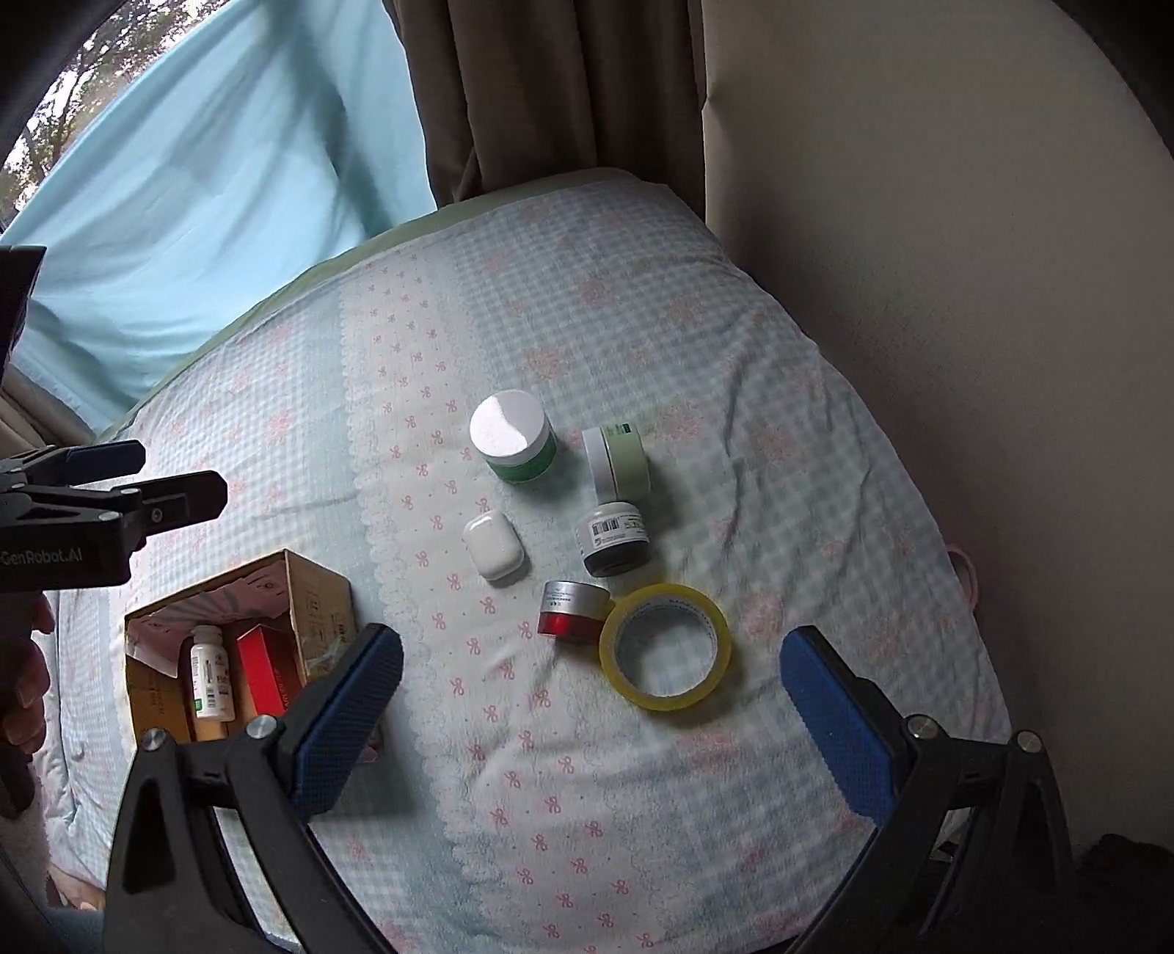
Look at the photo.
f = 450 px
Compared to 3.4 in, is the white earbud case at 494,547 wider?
No
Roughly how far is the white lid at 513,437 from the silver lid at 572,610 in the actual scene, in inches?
6 in
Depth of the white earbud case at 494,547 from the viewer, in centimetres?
Looks like 38 cm.
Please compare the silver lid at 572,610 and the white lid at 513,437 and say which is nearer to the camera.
The silver lid is the nearer one.
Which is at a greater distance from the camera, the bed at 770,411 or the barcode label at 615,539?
The bed is more distant.
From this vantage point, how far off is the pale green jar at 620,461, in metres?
Estimated at 0.34 m.
